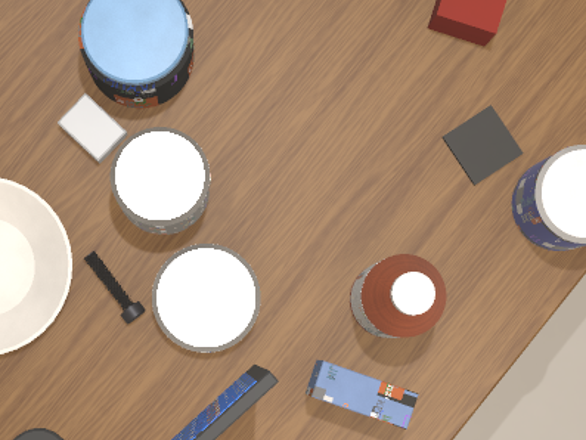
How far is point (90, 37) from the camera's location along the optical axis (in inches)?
50.78

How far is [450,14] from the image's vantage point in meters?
1.366

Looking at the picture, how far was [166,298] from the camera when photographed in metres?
1.365

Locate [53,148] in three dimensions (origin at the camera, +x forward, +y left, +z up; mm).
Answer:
(1404, 192, 57)

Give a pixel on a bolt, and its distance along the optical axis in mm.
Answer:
(115, 290), 1384 mm

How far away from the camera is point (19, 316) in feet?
4.540

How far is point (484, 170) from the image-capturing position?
4.634 feet

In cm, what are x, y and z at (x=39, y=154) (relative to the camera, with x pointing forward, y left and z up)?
(140.3, 20.3, 5.3)

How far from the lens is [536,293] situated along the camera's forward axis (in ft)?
4.639

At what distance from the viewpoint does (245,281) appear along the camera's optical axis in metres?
1.369

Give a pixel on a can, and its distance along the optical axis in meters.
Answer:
[573, 198], 1.310 meters

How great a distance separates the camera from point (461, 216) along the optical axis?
1.416 meters

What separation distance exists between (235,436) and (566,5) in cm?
43.8
